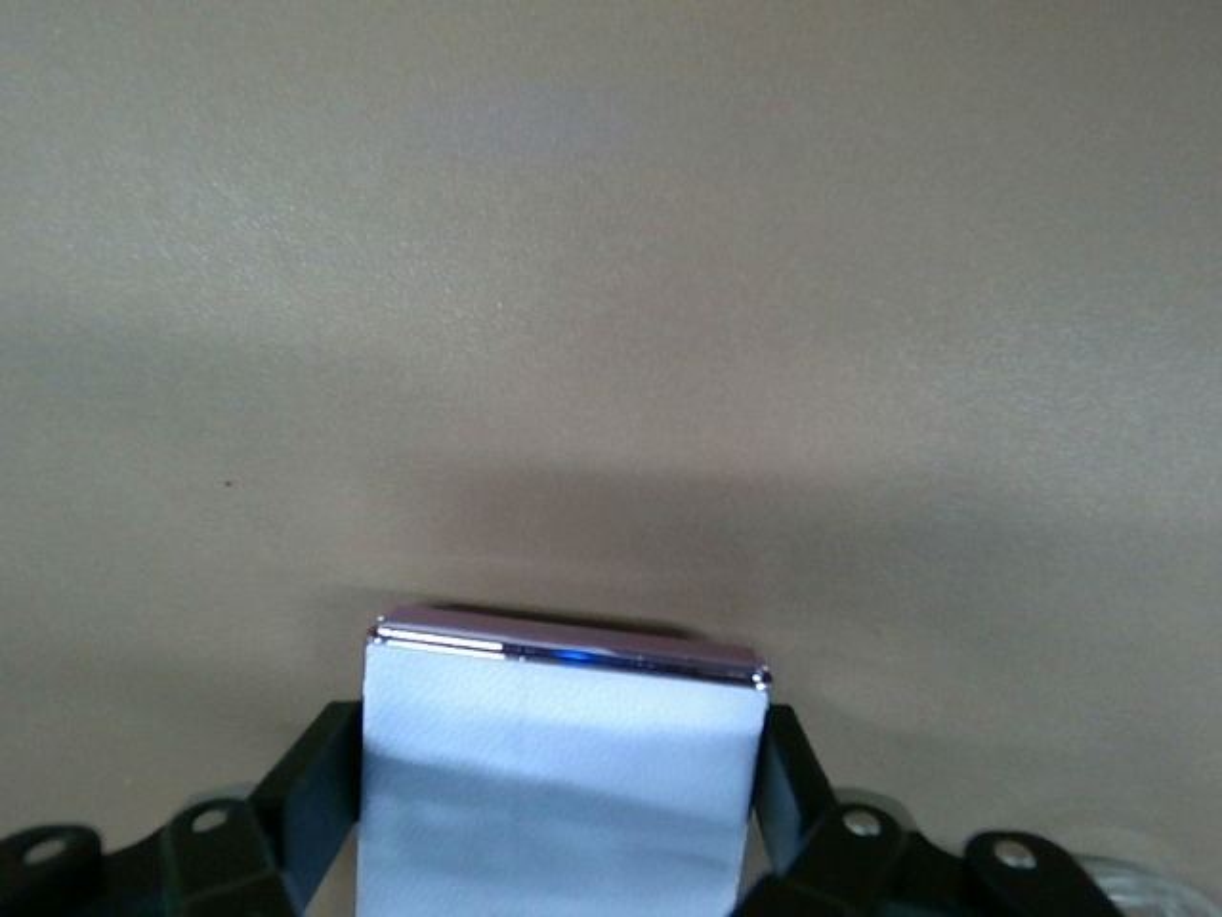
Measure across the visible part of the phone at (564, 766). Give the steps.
Real span ≈ 7.1 cm
Edge pixels: (363, 760), (752, 773)
Span in the image = √((752 − 363)² + (773 − 760)²) = 389 px
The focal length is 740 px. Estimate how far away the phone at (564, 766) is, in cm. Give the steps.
Depth = focal length × real span ÷ span in the image = 740 × 7.1 ÷ 389 = 13.5 cm
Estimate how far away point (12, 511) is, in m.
0.150
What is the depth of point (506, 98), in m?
0.146
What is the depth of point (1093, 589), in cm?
15.8
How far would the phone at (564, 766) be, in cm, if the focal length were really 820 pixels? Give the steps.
Depth = focal length × real span ÷ span in the image = 820 × 7.1 ÷ 389 = 15.0 cm
